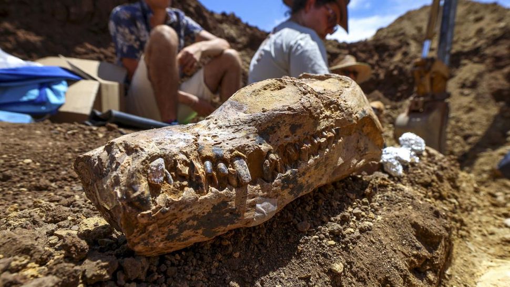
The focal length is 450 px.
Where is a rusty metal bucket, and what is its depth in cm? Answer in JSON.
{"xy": [425, 122], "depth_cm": 326.8}
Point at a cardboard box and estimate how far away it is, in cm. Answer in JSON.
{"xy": [85, 89], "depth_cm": 225.8}
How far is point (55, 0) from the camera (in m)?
4.23
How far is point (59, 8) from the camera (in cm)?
424.5
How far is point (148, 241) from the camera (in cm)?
113.1
